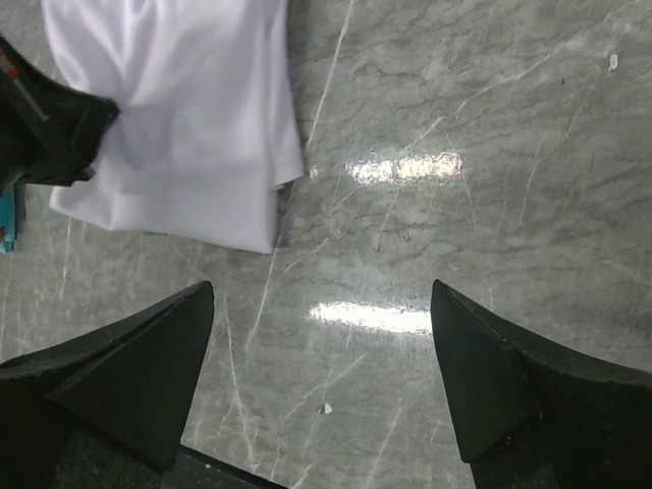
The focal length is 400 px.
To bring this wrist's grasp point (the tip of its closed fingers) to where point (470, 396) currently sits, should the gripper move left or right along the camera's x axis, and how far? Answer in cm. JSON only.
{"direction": "right", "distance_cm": 4.1}

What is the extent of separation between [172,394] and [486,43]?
0.225 metres

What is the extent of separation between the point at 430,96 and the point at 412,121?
0.017m

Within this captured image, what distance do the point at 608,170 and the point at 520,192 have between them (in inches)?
1.59

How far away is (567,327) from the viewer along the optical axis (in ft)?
0.670

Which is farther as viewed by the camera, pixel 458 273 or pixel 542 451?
pixel 458 273

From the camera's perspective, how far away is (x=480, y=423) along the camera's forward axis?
9.6 centimetres

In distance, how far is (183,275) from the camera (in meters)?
0.354

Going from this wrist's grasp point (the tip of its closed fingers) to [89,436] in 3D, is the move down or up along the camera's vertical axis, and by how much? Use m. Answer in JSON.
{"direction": "down", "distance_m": 0.018}

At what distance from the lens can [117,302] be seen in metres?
0.409

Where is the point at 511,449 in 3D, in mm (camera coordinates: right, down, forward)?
(36, 41, 79)

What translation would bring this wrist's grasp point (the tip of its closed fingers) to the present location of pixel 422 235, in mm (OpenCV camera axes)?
(58, -23, 92)

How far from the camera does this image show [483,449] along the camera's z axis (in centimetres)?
9.4

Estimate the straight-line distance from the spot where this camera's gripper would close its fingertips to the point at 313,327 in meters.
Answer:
0.143

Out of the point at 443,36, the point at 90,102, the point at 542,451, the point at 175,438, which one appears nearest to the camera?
the point at 542,451

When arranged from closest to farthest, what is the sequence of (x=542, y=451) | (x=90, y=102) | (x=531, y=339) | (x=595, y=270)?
(x=542, y=451), (x=531, y=339), (x=595, y=270), (x=90, y=102)

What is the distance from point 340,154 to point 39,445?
0.228m

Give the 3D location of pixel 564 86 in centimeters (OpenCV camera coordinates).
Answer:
(11.6, -7.9, 19.9)

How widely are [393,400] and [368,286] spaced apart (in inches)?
2.95

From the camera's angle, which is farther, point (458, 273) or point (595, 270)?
point (458, 273)

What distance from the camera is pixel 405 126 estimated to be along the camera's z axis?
0.795 ft

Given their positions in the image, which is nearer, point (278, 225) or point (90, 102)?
point (278, 225)

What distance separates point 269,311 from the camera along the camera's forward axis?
0.306 metres

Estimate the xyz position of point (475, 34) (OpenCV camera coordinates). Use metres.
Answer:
(0.078, -0.115, 0.219)

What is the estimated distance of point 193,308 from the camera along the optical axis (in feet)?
0.417

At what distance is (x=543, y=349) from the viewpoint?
0.273 ft

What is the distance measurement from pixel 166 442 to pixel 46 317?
0.496 metres
